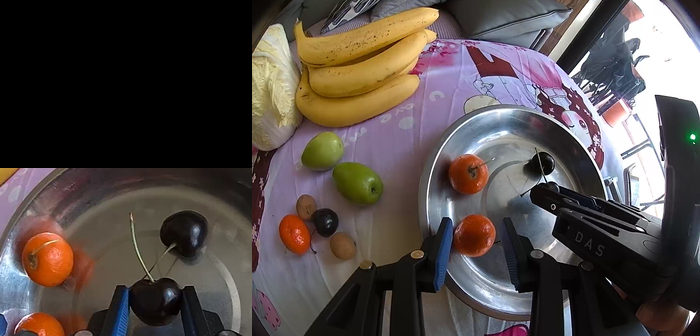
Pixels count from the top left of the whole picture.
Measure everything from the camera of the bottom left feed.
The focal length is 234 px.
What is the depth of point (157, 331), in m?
0.139
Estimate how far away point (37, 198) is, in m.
0.154
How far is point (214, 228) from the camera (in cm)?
15.2
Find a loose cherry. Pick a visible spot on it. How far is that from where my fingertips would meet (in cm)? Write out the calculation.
Where the fingertips would meet: at (154, 295), depth ≈ 12.9 cm
Loose cherry: at (183, 233), depth ≈ 13.3 cm
Ahead = object depth − fingertip depth = 13.3 − 12.9 = 0.4 cm
Right of the fingertips ≈ 1.7 cm
Down from the fingertips ≈ -3.5 cm
Distance = √(ahead² + right² + down²) = √(0.4² + 1.7² + (-3.5)²) = 3.9 cm
